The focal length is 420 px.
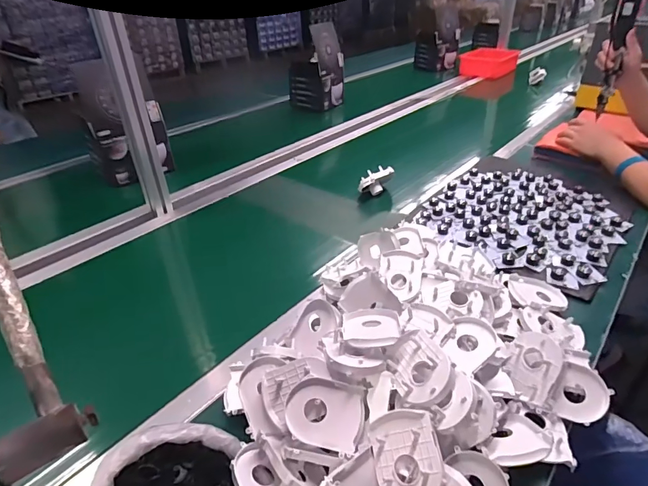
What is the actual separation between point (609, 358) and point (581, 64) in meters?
0.920

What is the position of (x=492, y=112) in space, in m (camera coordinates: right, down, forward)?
(0.851, -0.656, 2.100)

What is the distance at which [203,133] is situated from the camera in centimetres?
145.9

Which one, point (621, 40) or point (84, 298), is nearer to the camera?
point (84, 298)

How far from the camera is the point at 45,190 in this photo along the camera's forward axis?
1.643 metres

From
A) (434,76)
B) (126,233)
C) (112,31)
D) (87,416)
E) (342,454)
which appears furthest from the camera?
(434,76)

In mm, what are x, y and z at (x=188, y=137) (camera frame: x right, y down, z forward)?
(-465, -364, 1434)

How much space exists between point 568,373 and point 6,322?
0.557 metres

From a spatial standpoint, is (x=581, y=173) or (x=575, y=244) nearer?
(x=575, y=244)

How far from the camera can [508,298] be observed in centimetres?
61.7

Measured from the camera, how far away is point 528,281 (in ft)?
2.170

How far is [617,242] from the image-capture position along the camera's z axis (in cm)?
76.0

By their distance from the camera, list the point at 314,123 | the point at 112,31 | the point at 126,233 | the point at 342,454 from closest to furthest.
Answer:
the point at 342,454 → the point at 112,31 → the point at 126,233 → the point at 314,123

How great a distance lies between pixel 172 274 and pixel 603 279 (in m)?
0.877

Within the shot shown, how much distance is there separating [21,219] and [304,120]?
1141 millimetres

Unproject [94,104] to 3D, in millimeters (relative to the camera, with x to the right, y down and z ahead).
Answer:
(-517, -313, 939)

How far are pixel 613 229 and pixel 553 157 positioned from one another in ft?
1.156

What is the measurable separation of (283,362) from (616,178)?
2.999 ft

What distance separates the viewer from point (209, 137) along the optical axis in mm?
1472

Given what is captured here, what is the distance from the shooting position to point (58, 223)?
1.704 meters

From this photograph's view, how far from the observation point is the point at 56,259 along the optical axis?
801 millimetres

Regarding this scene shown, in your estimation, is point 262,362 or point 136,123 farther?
point 136,123

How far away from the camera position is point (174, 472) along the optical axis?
0.423m
